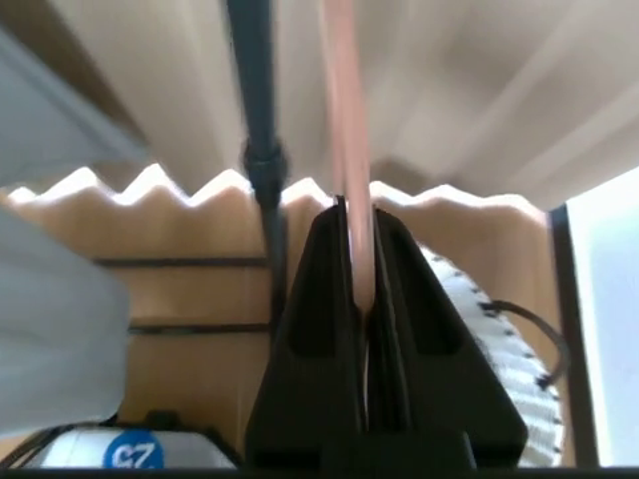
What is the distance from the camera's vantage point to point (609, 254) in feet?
3.012

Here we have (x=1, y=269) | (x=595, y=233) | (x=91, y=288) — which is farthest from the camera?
(x=595, y=233)

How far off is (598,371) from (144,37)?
1088mm

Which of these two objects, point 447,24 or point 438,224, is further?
point 438,224

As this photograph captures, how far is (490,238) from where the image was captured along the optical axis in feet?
3.669

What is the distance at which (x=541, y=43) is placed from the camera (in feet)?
1.773

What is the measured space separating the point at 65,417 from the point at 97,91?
0.422 metres

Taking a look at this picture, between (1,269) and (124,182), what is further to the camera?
(124,182)

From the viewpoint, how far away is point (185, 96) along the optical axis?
601mm

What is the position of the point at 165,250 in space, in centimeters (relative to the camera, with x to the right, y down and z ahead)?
(-35.6, 2.7, 100.6)

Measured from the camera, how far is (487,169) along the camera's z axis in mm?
956

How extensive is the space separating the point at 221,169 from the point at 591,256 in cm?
84.8

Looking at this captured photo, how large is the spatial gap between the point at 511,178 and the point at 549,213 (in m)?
0.222

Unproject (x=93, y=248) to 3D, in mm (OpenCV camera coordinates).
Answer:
(-514, 20, 987)

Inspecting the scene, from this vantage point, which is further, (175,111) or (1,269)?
(175,111)

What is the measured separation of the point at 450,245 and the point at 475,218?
10.3cm

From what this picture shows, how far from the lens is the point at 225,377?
97.6cm

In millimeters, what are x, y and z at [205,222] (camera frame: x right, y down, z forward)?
(-269, -39, 1028)

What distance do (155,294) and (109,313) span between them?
31.9cm

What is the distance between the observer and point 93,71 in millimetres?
522

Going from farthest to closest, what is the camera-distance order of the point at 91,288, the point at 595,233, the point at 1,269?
the point at 595,233 > the point at 91,288 > the point at 1,269

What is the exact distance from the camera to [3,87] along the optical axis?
19.53 inches

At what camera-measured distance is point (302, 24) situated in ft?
1.650
